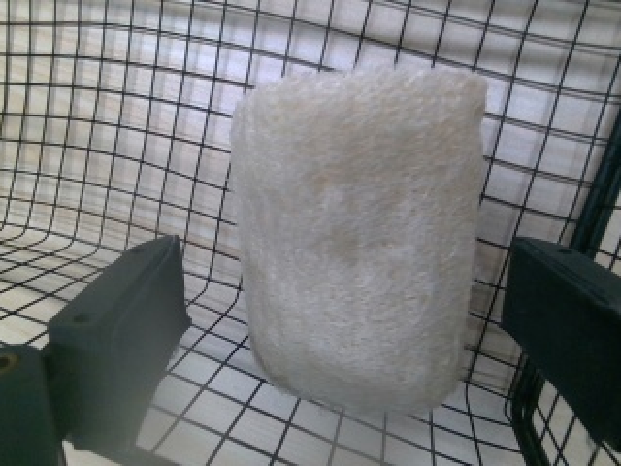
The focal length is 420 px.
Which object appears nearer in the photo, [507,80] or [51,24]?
[507,80]

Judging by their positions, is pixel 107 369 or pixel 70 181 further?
pixel 70 181

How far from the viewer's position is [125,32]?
0.166m

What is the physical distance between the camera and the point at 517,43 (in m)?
0.131

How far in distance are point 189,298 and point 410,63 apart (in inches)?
4.84

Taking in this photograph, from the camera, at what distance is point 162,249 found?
87 mm

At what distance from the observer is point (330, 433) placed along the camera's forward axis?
6.56 inches

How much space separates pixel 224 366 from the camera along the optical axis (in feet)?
0.572

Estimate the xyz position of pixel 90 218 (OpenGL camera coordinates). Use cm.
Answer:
(-9.6, 0.6, -18.2)

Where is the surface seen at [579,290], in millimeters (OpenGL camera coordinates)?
(46, -10, -72)

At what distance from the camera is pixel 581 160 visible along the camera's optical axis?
13.1 cm

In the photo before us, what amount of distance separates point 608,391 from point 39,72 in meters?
0.220

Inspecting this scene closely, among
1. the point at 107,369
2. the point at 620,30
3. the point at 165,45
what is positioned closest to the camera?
the point at 107,369

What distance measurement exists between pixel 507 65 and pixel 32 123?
0.192 meters

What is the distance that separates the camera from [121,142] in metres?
0.173

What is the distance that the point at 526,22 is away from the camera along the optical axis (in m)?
0.129

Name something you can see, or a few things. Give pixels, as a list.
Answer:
- corner mesh (41, 117)

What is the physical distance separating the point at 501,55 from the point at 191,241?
5.09 inches
